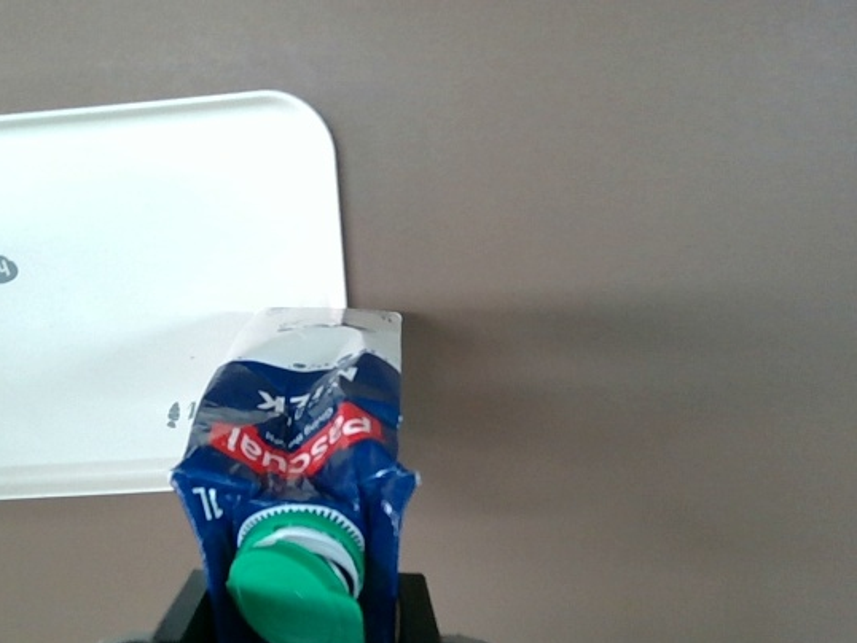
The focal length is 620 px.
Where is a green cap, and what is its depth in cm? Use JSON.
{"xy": [292, 596], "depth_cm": 13.5}
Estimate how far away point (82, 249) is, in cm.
34.8
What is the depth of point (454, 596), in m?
0.409
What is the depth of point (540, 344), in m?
0.357
